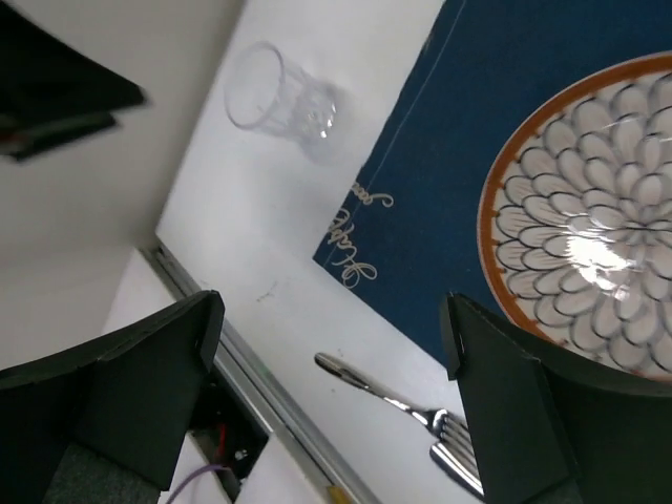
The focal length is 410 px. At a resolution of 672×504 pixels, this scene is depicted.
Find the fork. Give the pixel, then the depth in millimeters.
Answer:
(410,403), 370 millimeters

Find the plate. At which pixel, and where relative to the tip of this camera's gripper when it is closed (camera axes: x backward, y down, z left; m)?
(588,242), offset (-0.140, -0.024, -0.178)

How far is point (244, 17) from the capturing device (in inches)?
21.96

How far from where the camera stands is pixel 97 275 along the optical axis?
2.138ft

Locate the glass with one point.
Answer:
(278, 100)

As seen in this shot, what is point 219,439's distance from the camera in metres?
0.507

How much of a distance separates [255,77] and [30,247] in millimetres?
404

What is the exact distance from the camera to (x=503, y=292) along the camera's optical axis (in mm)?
297

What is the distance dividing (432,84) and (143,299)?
0.531 m

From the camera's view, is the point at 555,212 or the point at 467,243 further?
the point at 467,243

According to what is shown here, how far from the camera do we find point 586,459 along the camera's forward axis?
0.206 ft

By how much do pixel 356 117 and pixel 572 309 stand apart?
27.4cm

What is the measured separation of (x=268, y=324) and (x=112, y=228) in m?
0.324

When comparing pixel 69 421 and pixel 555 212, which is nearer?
pixel 69 421

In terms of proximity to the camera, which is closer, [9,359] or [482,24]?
[482,24]

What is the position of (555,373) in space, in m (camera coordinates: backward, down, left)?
(-0.078, 0.024, -0.040)

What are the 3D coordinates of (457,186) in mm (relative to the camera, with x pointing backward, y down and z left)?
(-357, -54, -97)

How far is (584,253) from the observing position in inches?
11.41

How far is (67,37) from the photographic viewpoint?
0.468m

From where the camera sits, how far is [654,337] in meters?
0.259
